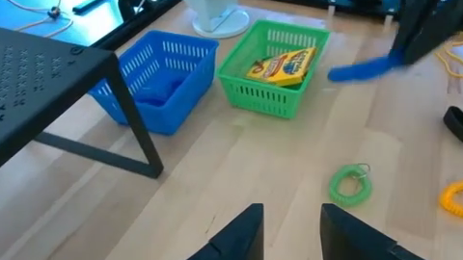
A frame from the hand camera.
Input: The blue basket at (168, 61), relative to the gripper: left side or right side? Format: JSON
Output: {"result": "left"}
Input: In gripper-forward terms, how far away is the blue basket at (168, 61) from the tips in inches? Format: JSON
Output: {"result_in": 15.8}
